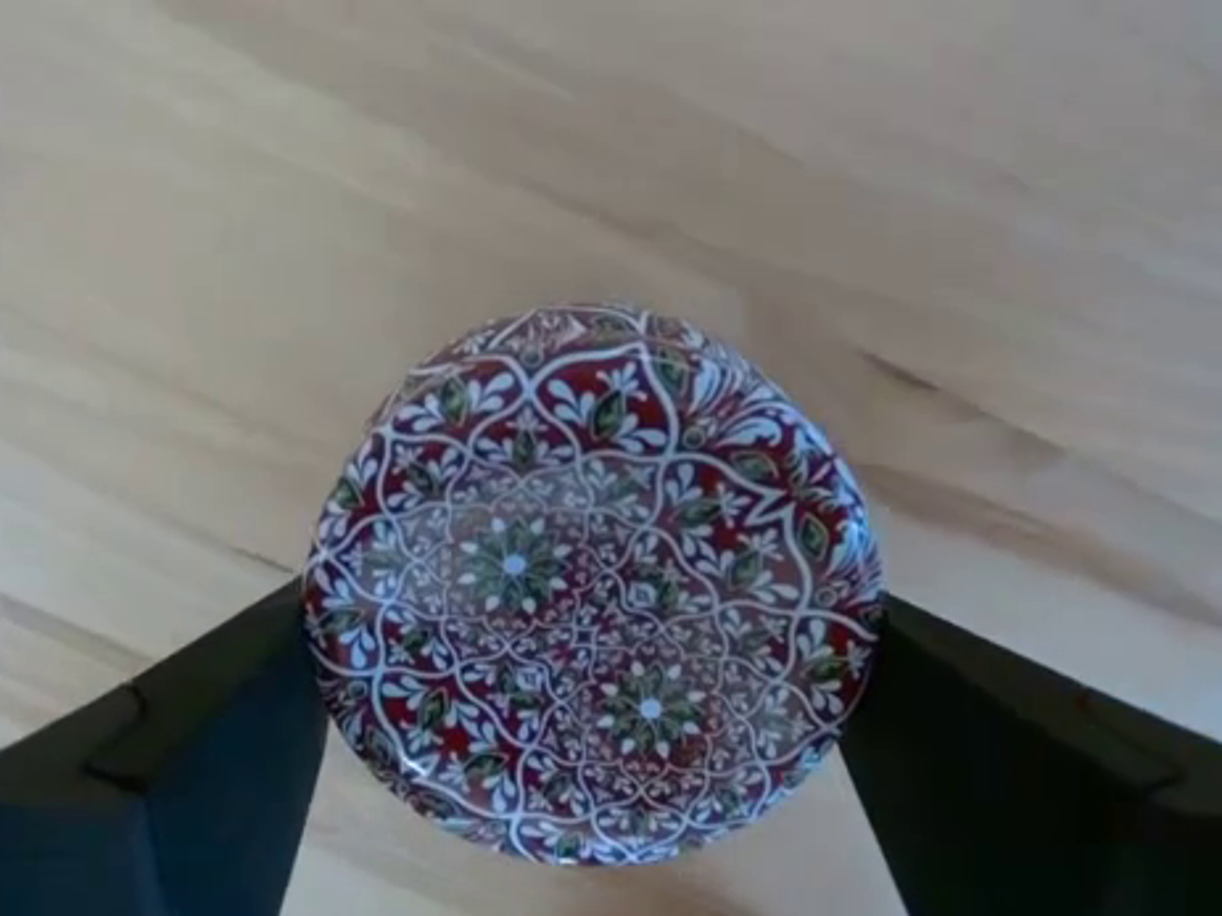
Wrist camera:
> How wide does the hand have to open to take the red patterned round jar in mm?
58
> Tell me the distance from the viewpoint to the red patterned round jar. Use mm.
89
